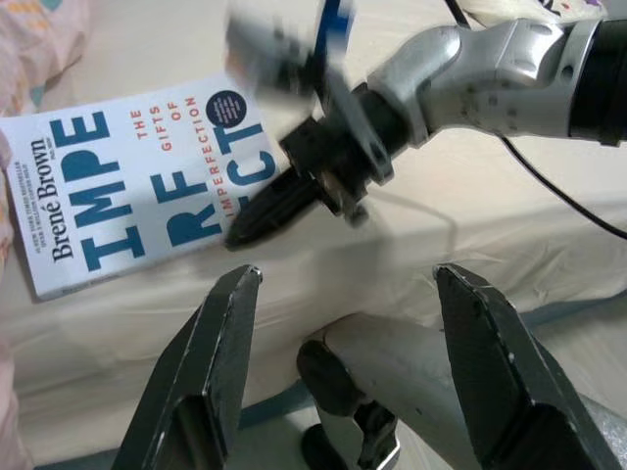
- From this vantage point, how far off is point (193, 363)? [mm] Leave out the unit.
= 72
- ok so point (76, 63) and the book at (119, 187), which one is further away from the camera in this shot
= point (76, 63)
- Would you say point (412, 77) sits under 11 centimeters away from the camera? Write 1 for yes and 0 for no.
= 0
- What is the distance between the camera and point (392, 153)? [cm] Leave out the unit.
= 27.8
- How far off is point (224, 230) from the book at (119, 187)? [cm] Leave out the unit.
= 8.7
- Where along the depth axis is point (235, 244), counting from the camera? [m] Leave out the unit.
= 0.305
